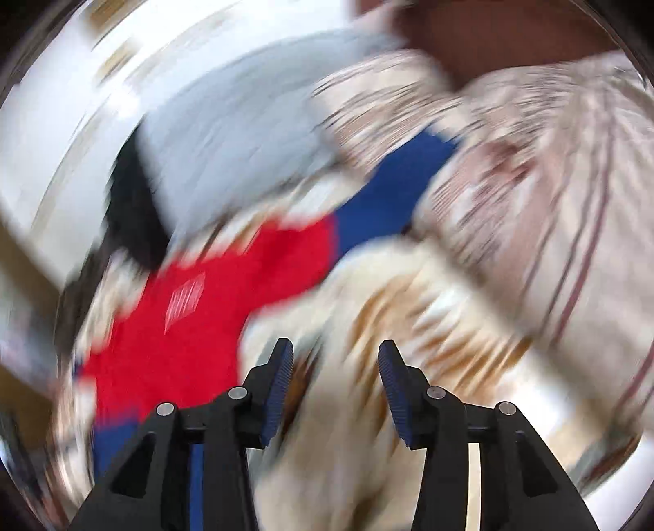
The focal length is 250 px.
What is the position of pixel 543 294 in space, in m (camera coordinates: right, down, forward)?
(0.138, 0.010, 0.122)

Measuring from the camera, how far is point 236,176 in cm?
45.5

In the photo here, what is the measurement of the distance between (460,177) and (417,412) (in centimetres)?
21.7

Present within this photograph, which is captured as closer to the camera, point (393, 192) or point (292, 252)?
point (393, 192)

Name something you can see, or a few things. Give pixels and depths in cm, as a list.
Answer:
- striped cushion [531, 196]: 13.5 cm
- red-and-blue sleeve [368, 196]: 32.4 cm

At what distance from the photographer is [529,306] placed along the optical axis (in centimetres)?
13.4

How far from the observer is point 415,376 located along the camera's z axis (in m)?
0.086

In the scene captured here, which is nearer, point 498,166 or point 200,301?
point 498,166

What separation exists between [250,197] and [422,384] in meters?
0.490

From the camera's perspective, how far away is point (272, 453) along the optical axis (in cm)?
17.4

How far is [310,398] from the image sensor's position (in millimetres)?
199

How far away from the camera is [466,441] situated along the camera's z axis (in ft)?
0.171

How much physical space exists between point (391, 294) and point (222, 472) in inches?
7.61

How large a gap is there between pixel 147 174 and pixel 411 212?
1.975 ft

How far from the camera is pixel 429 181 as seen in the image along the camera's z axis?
0.239 metres

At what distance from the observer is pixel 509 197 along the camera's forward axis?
0.153 m

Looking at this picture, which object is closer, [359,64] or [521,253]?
[521,253]

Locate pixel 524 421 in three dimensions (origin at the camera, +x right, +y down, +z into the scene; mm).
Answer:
(63, 46, 54)
